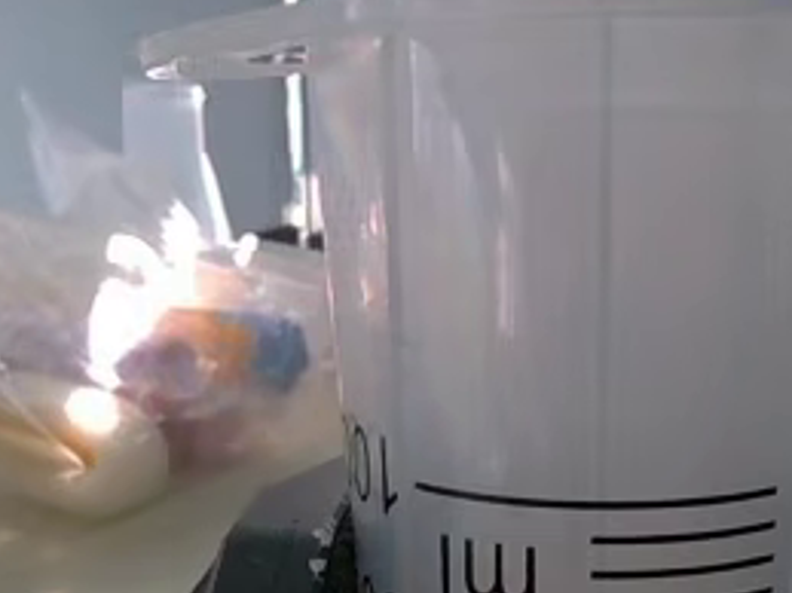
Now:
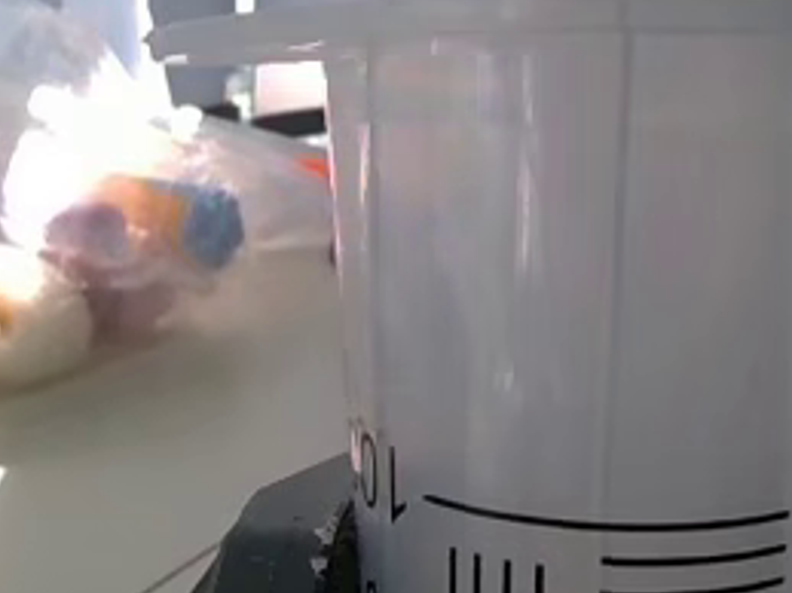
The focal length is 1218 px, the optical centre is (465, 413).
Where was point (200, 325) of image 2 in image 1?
[271, 447]
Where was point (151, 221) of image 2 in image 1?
[220, 352]
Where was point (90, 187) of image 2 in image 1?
[161, 324]
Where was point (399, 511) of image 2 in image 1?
on the gripper
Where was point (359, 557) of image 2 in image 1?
on the gripper
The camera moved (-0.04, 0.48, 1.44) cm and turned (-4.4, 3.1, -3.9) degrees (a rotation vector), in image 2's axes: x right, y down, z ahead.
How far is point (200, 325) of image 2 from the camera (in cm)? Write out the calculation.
In image 1: (271, 447)
Lens distortion: small
Without the rotation = (271, 447) rotated by (4.4, -3.1, 3.9) degrees = (204, 338)
Parallax in y = 338 - 325 = 13 px
Pixels from centre = 338 - 413 = -75 px
Depth = (focal length × move down - pixels from centre × move ahead) / parallax = (1218 × 0.48 - (-75) × 1.44) / 13 = (584.64 - (-108)) / 13 = 692.64 / 13 = 53.3 cm
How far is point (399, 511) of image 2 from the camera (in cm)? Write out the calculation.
In image 1: it moves with the camera, so can't triangulate
Depth by eye ≈ 7.9 cm
